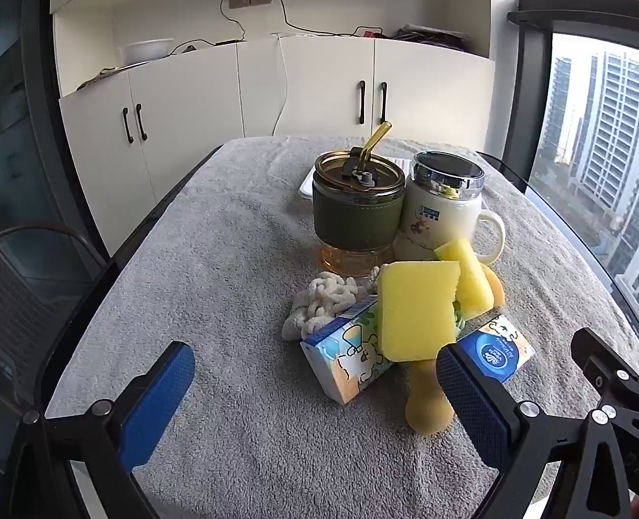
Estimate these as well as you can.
What's the camera's distance to the surface at (423, 298)?
Roughly 7.3in

Give a pixel on a white lidded mug, and its distance along the optical axis in inches.
(444, 214), 10.1in

